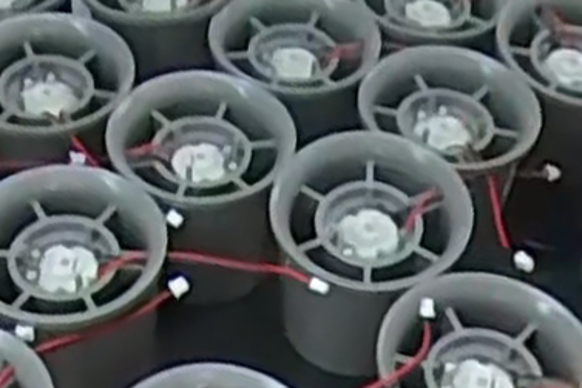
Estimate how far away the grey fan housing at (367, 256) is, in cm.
34.0
